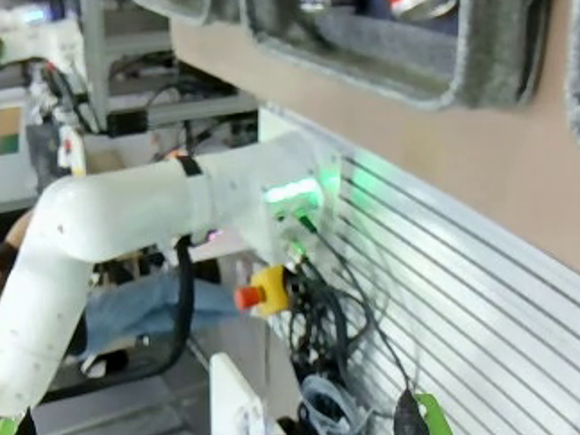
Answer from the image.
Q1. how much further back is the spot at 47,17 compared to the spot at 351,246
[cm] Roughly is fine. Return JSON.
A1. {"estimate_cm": 133}

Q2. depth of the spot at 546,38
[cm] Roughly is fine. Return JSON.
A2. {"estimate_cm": 39}

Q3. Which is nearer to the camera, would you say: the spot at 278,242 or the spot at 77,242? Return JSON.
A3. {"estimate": "spot at 77,242"}

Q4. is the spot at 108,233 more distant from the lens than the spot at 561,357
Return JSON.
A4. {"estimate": true}

